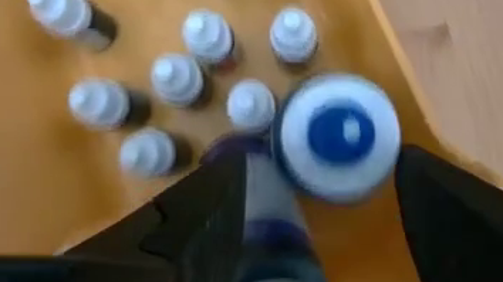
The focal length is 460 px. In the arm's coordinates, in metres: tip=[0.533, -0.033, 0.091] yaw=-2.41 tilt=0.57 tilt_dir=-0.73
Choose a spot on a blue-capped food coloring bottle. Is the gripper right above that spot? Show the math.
Blue-capped food coloring bottle: pixel (336, 136)
Going straight down, the gripper lands at: (326, 164)
Error right in the picture ≈ 0.002 m
Error up in the picture ≈ 0.005 m
Picture right, in the arm's axes = (cos(yaw), sin(yaw)) = (cos(-2.41), sin(-2.41)) = (-0.744, -0.668)
Picture up, in the arm's axes = (-sin(yaw), cos(yaw)) = (0.668, -0.744)
Move = error right × picture right + error up × picture up = 0.002 × (-0.744, -0.668) + 0.005 × (0.668, -0.744) = (0.002, -0.005) m
Target = tip + move = (0.533, -0.033) + (0.002, -0.005) = (0.535, -0.038) m
Distance to move = √(0.002² + (-0.005)²) = 0.005 m
Lined up (within 0.02 m)? 0.005 < 0.02, so yes
